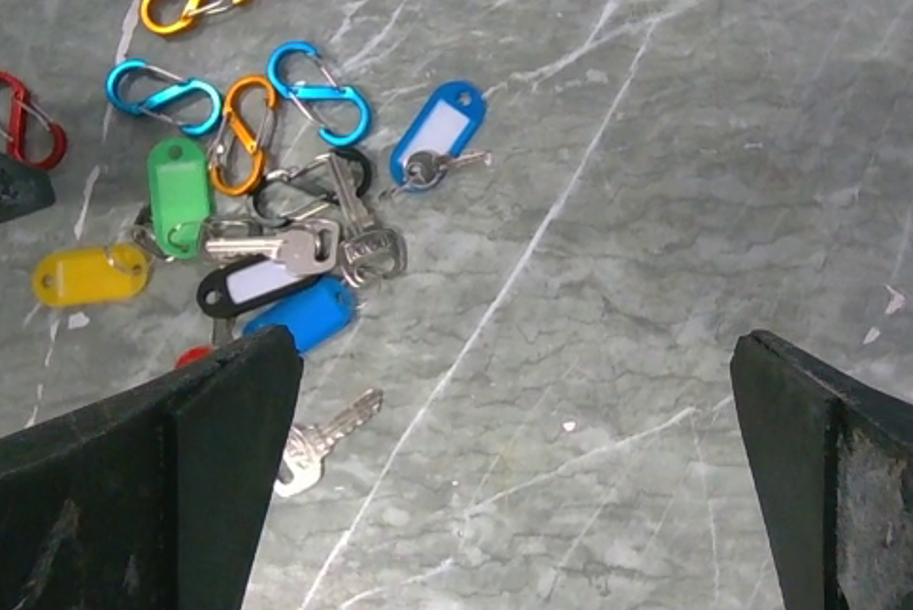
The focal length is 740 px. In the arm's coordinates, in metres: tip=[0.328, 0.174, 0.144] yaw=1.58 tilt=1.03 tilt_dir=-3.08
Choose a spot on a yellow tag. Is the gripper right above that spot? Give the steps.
Yellow tag: at (85, 276)
Spot straight below the gripper: (566, 348)
Gap right in the image ≈ -0.193 m
Gap up in the image ≈ 0.028 m
Image right, in the arm's axes = (cos(yaw), sin(yaw)) = (cos(1.58), sin(1.58)) = (-0.009, 1.000)
Image up, in the arm's axes = (-sin(yaw), cos(yaw)) = (-1.000, -0.009)
Move = gap right × image right + gap up × image up = -0.193 × (-0.009, 1.000) + 0.028 × (-1.000, -0.009) = (-0.026, -0.193) m
Goal = tip + move = (0.328, 0.174) + (-0.026, -0.193) = (0.302, -0.019) m
Distance to move = √((-0.026)² + (-0.193)²) = 0.195 m
Lined up (within 0.02 m)? 0.195 ≥ 0.02, so no
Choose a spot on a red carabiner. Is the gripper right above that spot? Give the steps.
Red carabiner: at (23, 102)
Spot straight below the gripper: (566, 348)
Gap right in the image ≈ -0.228 m
Gap up in the image ≈ 0.102 m
Image right, in the arm's axes = (cos(yaw), sin(yaw)) = (cos(1.58), sin(1.58)) = (-0.009, 1.000)
Image up, in the arm's axes = (-sin(yaw), cos(yaw)) = (-1.000, -0.009)
Move = gap right × image right + gap up × image up = -0.228 × (-0.009, 1.000) + 0.102 × (-1.000, -0.009) = (-0.100, -0.229) m
Goal = tip + move = (0.328, 0.174) + (-0.100, -0.229) = (0.228, -0.055) m
Distance to move = √((-0.100)² + (-0.229)²) = 0.250 m
Lined up (within 0.02 m)? 0.250 ≥ 0.02, so no
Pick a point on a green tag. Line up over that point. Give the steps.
Green tag: at (178, 172)
Spot straight below the gripper: (566, 348)
Gap right in the image ≈ -0.155 m
Gap up in the image ≈ 0.069 m
Image right, in the arm's axes = (cos(yaw), sin(yaw)) = (cos(1.58), sin(1.58)) = (-0.009, 1.000)
Image up, in the arm's axes = (-sin(yaw), cos(yaw)) = (-1.000, -0.009)
Move = gap right × image right + gap up × image up = -0.155 × (-0.009, 1.000) + 0.069 × (-1.000, -0.009) = (-0.068, -0.156) m
Goal = tip + move = (0.328, 0.174) + (-0.068, -0.156) = (0.260, 0.018) m
Distance to move = √((-0.068)² + (-0.156)²) = 0.170 m
Lined up before the move (within 0.02 m)? 0.170 ≥ 0.02, so no
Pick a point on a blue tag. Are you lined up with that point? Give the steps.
Blue tag: at (315, 314)
Spot straight below the gripper: (566, 348)
Gap right in the image ≈ -0.096 m
Gap up in the image ≈ 0.013 m
Image right, in the arm's axes = (cos(yaw), sin(yaw)) = (cos(1.58), sin(1.58)) = (-0.009, 1.000)
Image up, in the arm's axes = (-sin(yaw), cos(yaw)) = (-1.000, -0.009)
Move = gap right × image right + gap up × image up = -0.096 × (-0.009, 1.000) + 0.013 × (-1.000, -0.009) = (-0.012, -0.096) m
Goal = tip + move = (0.328, 0.174) + (-0.012, -0.096) = (0.316, 0.078) m
Distance to move = √((-0.012)² + (-0.096)²) = 0.097 m
Lined up (within 0.02 m)? 0.097 ≥ 0.02, so no
